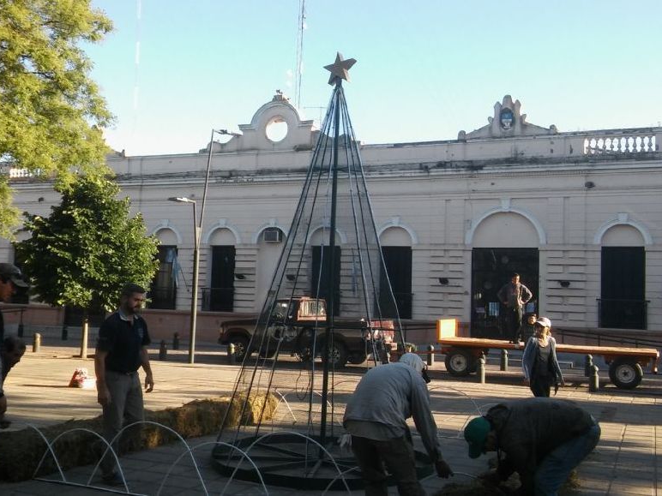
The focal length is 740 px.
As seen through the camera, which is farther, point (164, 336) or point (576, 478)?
point (164, 336)

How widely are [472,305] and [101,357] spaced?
2118 centimetres

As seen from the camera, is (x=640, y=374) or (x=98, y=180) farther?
(x=98, y=180)

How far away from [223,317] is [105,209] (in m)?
10.2

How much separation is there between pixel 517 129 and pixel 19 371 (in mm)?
18219

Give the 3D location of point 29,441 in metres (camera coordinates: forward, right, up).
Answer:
(7.47, -3.02, -1.94)

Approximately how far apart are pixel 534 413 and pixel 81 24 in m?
14.6

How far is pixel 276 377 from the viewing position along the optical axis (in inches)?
337

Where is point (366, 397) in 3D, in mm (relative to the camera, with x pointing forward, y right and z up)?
(5327, 255, -1074)

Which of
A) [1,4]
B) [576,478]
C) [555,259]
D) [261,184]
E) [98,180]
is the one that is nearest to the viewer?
[576,478]

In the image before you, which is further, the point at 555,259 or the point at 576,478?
the point at 555,259

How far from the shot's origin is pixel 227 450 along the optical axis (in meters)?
8.23

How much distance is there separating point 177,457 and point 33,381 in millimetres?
8482

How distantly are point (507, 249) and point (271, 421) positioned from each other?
1819 centimetres

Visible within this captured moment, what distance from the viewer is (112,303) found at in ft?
69.0

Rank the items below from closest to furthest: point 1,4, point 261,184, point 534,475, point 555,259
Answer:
point 534,475
point 1,4
point 555,259
point 261,184

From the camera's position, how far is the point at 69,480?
731cm

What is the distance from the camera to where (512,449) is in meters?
5.31

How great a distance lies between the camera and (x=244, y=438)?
8785mm

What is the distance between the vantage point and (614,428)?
11313 mm

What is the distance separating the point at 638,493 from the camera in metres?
7.33

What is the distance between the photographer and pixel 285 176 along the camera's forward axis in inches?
1173

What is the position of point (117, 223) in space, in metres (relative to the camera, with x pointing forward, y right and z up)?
(21.33, -6.10, 0.71)
